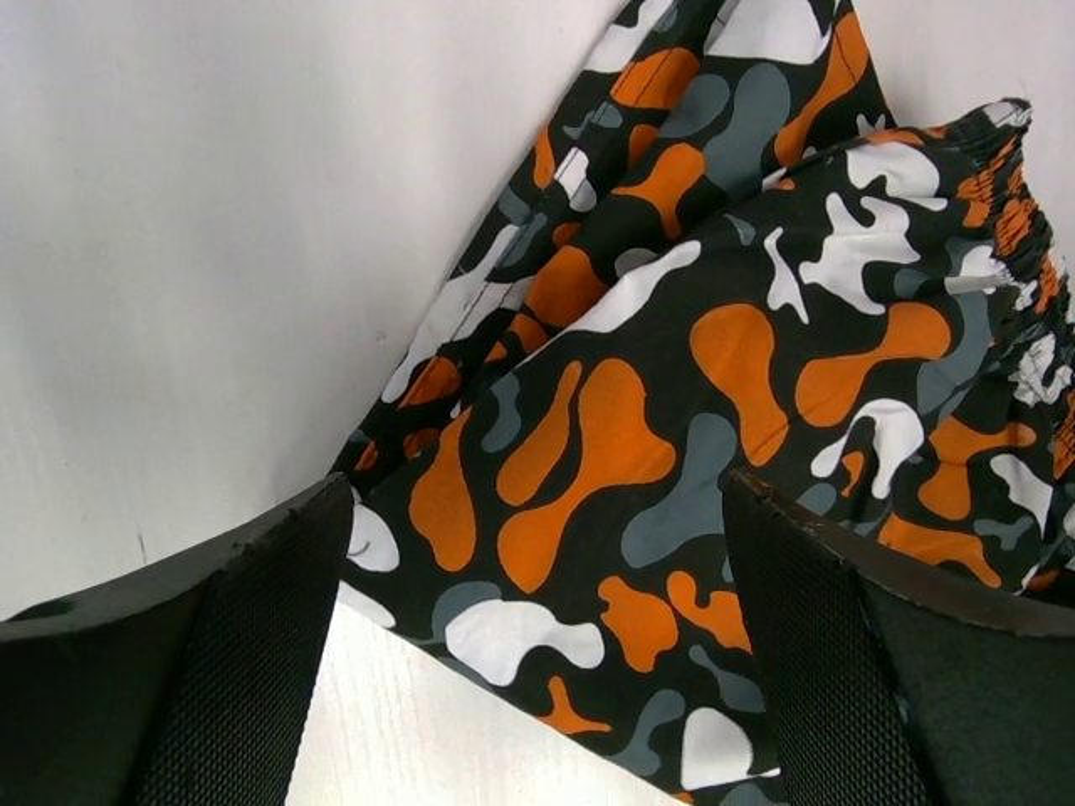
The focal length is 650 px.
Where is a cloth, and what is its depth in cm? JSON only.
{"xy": [726, 269], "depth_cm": 18.9}
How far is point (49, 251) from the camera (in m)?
0.156
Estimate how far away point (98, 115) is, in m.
0.151
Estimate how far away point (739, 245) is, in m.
0.190
